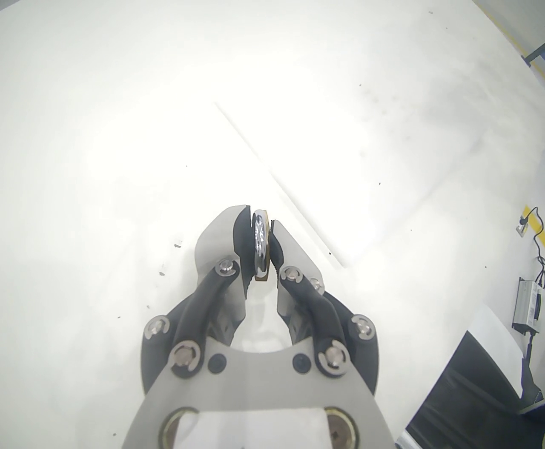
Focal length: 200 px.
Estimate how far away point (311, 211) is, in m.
0.187
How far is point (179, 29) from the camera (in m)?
0.200
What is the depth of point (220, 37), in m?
0.206
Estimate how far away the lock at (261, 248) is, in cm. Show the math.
Actual span ~ 4.0 cm
Opposite edges: (261, 209), (261, 281)
Apparent span = 281 - 209 = 72 px
Distance from the camera = focal length * actual span / apparent span = 200 * 4.0 / 72 = 11.1 cm
